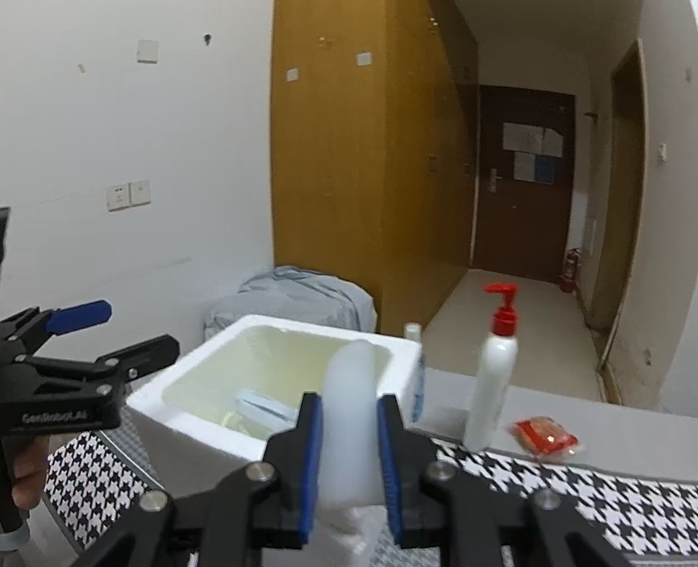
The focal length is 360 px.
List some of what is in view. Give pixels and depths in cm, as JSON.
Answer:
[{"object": "white square styrofoam box", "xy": [163, 423], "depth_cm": 19.1}]

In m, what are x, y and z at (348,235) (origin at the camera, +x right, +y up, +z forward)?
(-0.001, 0.210, 1.549)

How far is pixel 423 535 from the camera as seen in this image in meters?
0.06

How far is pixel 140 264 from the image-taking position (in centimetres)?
110.0

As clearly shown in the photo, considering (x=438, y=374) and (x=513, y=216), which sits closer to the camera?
(x=438, y=374)

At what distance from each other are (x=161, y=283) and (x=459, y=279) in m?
2.76

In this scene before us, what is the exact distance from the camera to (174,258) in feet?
4.04

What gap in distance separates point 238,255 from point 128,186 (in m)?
0.64

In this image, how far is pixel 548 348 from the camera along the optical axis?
210.7 cm

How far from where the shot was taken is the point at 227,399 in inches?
11.48

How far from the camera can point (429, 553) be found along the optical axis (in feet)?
0.80

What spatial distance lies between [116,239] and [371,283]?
3.458 ft

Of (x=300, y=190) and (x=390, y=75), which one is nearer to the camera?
(x=390, y=75)

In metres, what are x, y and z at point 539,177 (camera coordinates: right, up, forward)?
(1.964, 1.134, 3.198)

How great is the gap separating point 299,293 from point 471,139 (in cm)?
249.9

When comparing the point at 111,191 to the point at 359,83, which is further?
the point at 359,83

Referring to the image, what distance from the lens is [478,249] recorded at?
373.3 cm

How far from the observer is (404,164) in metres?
1.57
